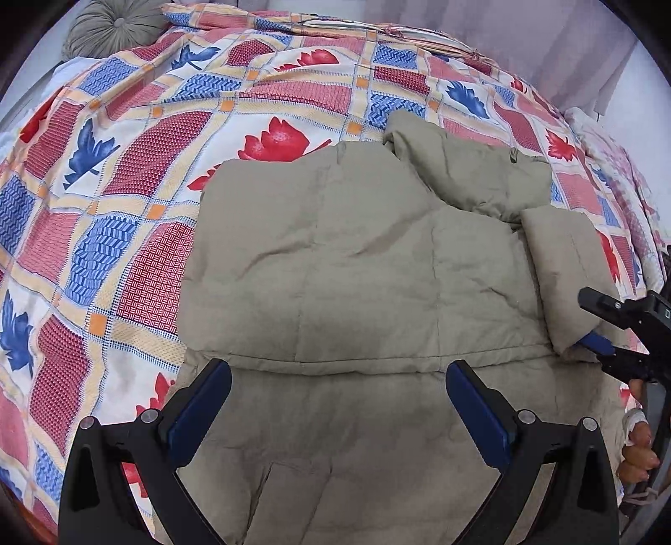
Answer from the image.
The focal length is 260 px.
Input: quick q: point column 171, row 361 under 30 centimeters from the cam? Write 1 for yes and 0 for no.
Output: 1
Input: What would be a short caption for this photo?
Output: Folding a khaki jacket on a bed
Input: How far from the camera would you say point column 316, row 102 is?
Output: 28.1 centimeters
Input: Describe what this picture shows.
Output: A khaki padded garment lies partly folded on a colourful patchwork-patterned bedspread, with black and blue gripper jaws in the foreground and another gripper held by a hand at the right.
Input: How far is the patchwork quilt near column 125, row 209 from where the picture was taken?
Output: 19.2 centimeters
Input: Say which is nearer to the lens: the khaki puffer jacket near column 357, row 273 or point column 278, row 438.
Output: point column 278, row 438
